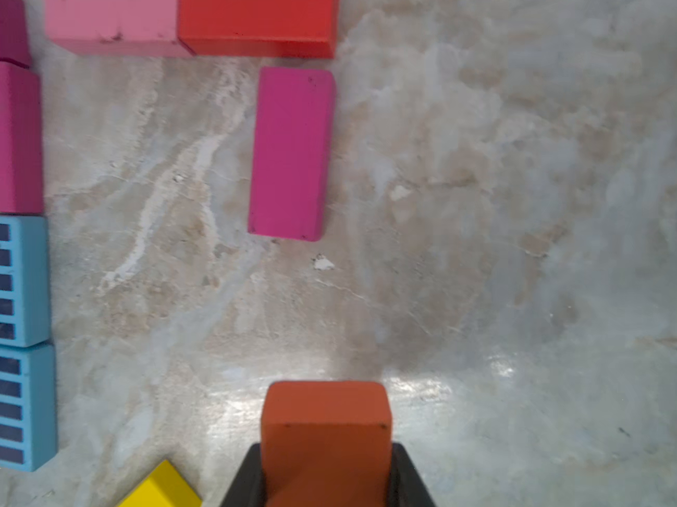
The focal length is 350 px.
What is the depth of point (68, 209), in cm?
17.3
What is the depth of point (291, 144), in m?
0.14
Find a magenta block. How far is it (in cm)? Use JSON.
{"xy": [292, 151], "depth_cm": 13.9}
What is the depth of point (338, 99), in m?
0.15
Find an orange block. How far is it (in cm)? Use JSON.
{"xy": [327, 471], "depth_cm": 8.3}
